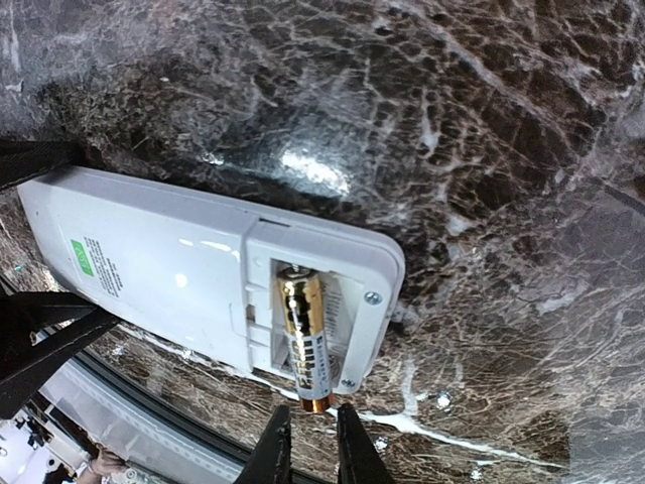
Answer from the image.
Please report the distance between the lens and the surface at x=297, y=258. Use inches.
3 inches, roughly.

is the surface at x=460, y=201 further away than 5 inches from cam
No

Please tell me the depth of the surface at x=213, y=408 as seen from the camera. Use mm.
176 millimetres.

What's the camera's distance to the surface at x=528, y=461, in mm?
Close to 121 millimetres.

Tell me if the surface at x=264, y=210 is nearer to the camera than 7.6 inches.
Yes

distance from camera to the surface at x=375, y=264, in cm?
7 centimetres.

